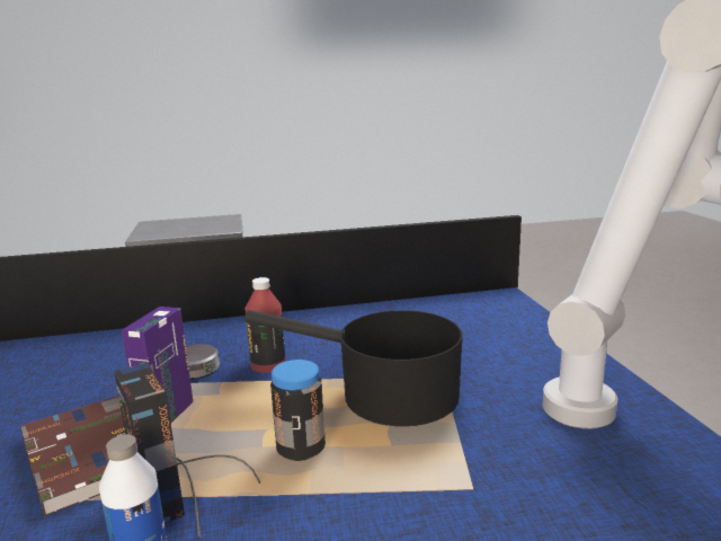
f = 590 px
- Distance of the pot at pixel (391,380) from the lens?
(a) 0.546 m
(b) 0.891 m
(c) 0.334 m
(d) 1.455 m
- (b) 0.891 m
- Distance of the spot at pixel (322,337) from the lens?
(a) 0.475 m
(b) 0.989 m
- (b) 0.989 m
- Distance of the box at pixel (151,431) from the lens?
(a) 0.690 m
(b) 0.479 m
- (a) 0.690 m
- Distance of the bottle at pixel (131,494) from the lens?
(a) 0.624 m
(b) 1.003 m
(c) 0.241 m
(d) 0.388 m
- (a) 0.624 m
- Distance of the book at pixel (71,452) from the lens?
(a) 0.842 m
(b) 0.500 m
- (a) 0.842 m
